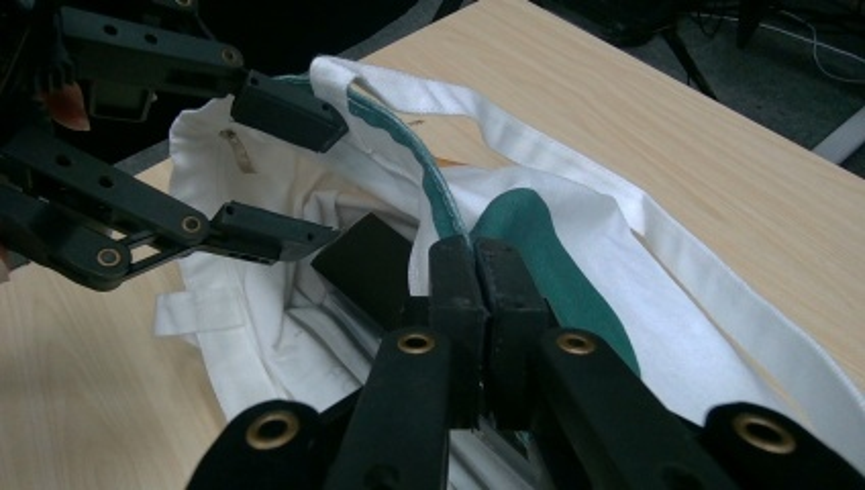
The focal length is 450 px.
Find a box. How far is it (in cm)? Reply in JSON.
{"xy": [368, 262], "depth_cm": 25.0}
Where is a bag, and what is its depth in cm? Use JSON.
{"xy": [307, 192], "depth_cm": 28.6}
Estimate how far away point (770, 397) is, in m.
0.236
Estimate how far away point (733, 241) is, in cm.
31.6
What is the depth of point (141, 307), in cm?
30.4
